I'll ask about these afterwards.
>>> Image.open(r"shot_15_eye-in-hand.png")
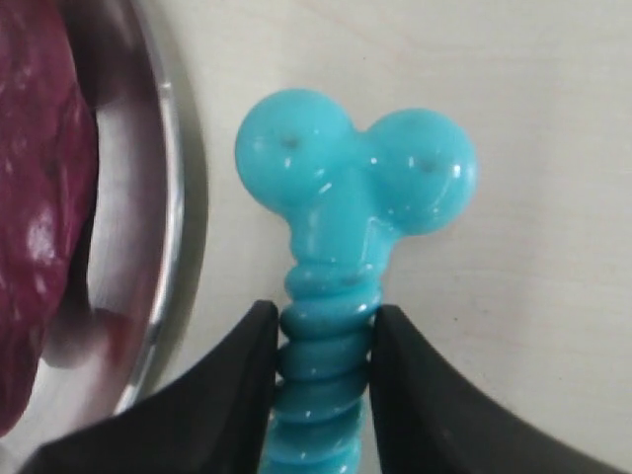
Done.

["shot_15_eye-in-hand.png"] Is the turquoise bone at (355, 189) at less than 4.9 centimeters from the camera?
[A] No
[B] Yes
A
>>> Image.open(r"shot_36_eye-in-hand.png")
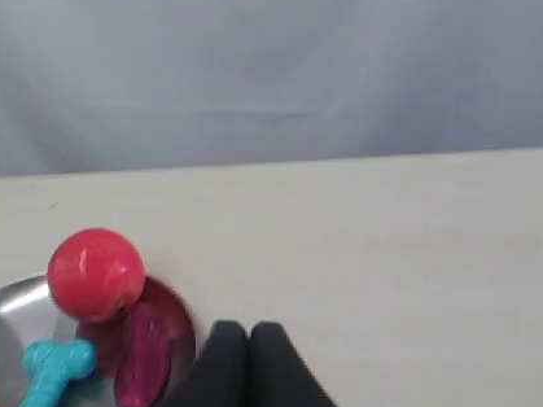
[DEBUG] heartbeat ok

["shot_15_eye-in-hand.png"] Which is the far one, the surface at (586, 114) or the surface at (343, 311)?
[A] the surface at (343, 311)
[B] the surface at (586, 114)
B
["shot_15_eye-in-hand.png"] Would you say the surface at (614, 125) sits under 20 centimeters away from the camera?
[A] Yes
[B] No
A
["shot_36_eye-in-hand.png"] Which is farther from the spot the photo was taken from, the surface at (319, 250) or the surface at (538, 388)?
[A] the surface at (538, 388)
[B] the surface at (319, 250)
B
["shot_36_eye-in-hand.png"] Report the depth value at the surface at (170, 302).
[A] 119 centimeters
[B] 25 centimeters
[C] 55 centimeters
C
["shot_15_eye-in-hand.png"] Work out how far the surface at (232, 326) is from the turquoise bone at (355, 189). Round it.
6 centimeters.
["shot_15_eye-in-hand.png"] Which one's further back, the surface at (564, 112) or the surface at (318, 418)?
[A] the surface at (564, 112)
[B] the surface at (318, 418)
A
